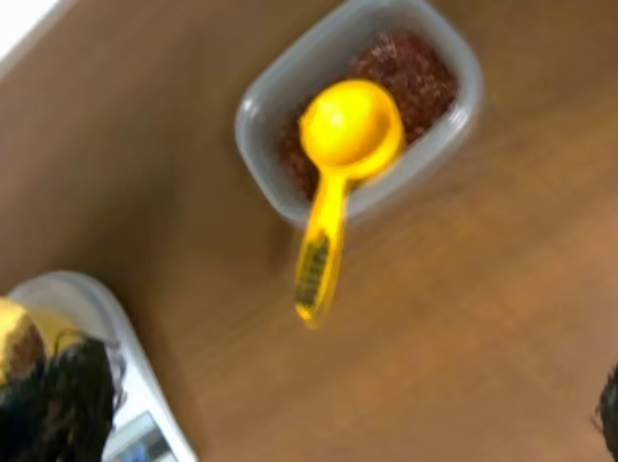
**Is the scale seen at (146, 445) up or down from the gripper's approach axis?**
down

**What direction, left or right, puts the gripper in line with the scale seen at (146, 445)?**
left

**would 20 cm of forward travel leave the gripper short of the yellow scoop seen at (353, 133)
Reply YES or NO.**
YES

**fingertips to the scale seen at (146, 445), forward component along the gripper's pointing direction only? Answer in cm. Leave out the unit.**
21.9

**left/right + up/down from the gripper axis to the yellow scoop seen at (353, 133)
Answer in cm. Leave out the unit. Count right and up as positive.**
(-0.9, -4.5)

